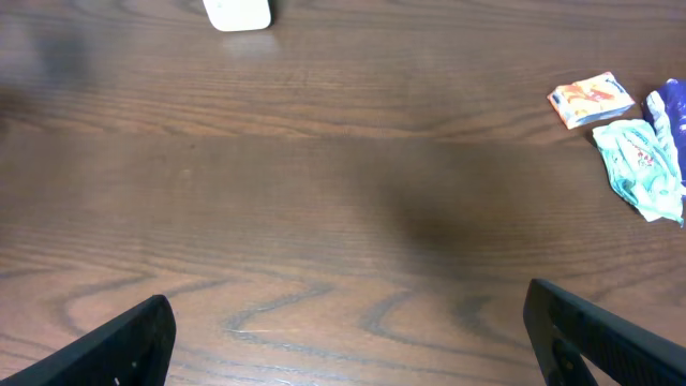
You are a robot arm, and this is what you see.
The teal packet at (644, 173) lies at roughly 0.356m from the camera.
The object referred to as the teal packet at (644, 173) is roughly 0.111m long.
